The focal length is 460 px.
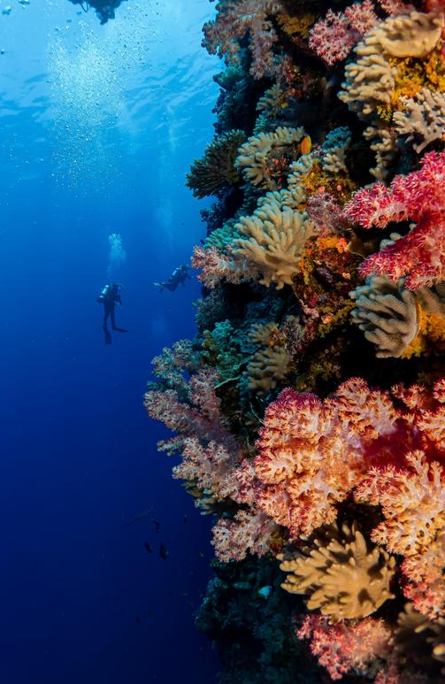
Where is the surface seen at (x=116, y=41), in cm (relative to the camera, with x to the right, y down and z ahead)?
(-811, -2302, 3329)

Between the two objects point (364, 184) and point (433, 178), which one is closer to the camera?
point (433, 178)

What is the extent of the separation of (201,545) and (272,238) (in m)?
25.8

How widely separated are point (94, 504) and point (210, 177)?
3347 cm

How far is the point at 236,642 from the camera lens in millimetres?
11391

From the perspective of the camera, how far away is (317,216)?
3997 mm

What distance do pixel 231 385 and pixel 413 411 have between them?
2222mm

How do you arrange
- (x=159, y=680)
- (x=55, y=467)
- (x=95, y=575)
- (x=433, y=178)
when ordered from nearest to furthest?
(x=433, y=178), (x=159, y=680), (x=95, y=575), (x=55, y=467)

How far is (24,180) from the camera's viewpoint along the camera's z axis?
55075 mm

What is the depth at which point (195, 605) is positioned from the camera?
24367mm

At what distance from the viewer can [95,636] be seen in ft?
86.4

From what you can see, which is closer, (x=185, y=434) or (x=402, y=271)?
(x=402, y=271)

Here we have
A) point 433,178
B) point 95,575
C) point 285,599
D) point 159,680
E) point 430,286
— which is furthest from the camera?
point 95,575

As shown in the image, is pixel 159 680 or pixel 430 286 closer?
pixel 430 286

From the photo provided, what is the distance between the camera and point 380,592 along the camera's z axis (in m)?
3.01

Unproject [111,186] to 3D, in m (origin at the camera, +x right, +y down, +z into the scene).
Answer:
(-19.07, -27.02, 77.41)

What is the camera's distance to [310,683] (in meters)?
6.79

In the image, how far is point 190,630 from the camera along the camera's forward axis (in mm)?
23735

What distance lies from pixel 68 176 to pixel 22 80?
97.5ft

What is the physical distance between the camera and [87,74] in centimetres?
3624

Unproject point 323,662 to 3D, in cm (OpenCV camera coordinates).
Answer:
(67, 210, 325)

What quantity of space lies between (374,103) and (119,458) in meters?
38.4

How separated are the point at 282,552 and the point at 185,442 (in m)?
1.34
